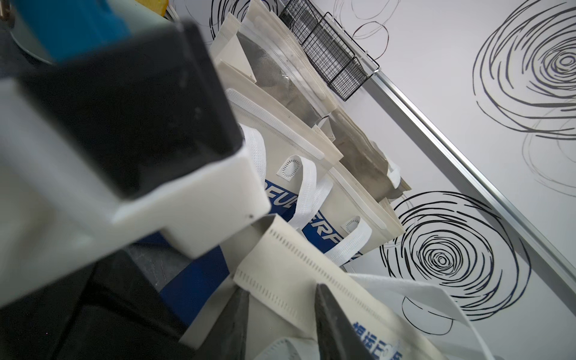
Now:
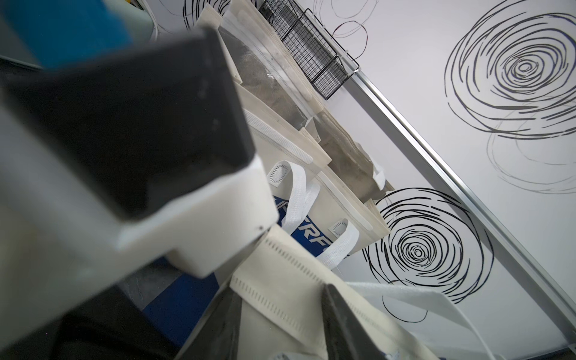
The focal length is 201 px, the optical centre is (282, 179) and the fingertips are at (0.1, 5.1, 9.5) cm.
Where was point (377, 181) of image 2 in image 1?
[391, 179]
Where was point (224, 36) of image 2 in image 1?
[242, 40]
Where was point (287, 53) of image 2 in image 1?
[301, 54]
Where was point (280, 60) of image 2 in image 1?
[294, 61]
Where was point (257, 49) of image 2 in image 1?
[273, 52]
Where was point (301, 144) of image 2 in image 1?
[313, 140]
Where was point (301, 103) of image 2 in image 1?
[315, 102]
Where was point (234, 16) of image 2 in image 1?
[251, 21]
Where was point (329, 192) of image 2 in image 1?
[342, 188]
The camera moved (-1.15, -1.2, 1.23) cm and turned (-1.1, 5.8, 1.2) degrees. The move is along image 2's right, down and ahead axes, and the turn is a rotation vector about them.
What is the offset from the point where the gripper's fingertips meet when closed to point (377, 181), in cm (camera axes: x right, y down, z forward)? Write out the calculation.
Match in image 1: (391, 179)
Lens distortion: small
Without the rotation = (391, 179) rotated by (1.1, -5.8, -1.2) degrees = (366, 173)
Shift in x = 366 - 377 = -11 px
Pixels from centre = 366 - 282 = 84 px
Depth = (focal length * move right - pixels from centre * move ahead) / shift = (201 * (-1.15) - 84 * 1.23) / (-11) = (-231.15 - 103.32) / (-11) = -334.47 / (-11) = 30.4 cm
Right of the camera = (x - centre x) * depth / focal length = (377 - 282) * 30.4 / 201 = 14.4 cm
Down from the camera = (y - centre y) * depth / focal length = (181 - 179) * 30.4 / 201 = 0.3 cm
Offset = (right, down, depth) - fingertips = (14.4, 0.3, 30.4) - (0.1, 5.1, 9.5) = (14.3, -4.8, 20.9) cm
Between the fingers? no
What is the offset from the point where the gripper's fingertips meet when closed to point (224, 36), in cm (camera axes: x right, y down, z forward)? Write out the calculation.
Match in image 1: (242, 40)
Lens distortion: small
Without the rotation = (242, 40) rotated by (1.1, -5.8, -1.2) degrees = (217, 31)
Shift in x = 217 - 224 = -7 px, too small to triangulate
Depth by eye ~ 20.9 cm
Right of the camera ~ -5.9 cm
Down from the camera ~ -13.9 cm
Offset = (right, down, depth) - fingertips = (-5.9, -13.9, 20.9) - (0.1, 5.1, 9.5) = (-6.0, -19.0, 11.4) cm
Between the fingers? no
